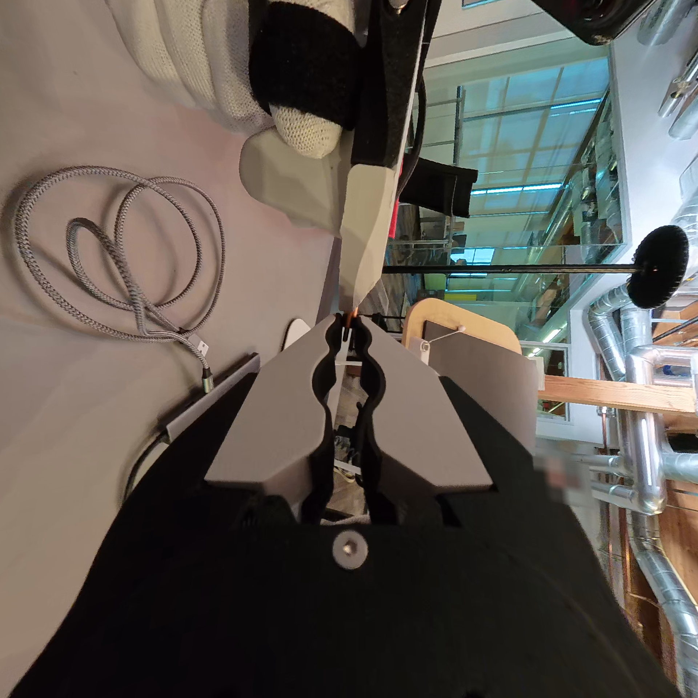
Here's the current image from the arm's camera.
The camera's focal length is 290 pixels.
What is the true 3D distance from the surface at (169, 109) to the surface at (654, 151) (cm)?
Answer:
436.3 cm
Depth estimate for the surface at (280, 290), please. Answer in cm.
Answer:
37.0 cm
Is it the case that the surface at (673, 585) is closer to the camera than the surface at (654, 151)?
Answer:
yes
